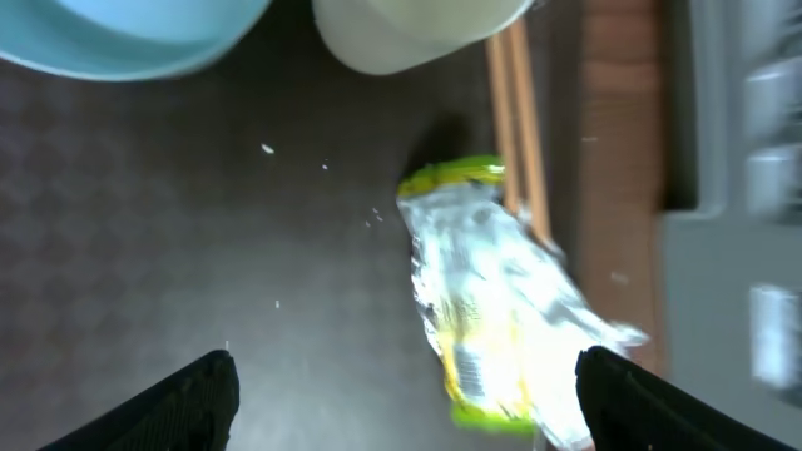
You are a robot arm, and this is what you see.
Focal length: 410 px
Under the rule 'ignore the cream cup at (414, 30) unless it is the nearer of it and the chopsticks at (516, 113) to the lens', is the cream cup at (414, 30) ignored?
No.
Were the two exactly the same model, which would appear tinier in this gripper's view, the chopsticks at (516, 113) or the cream cup at (414, 30)?
The chopsticks.
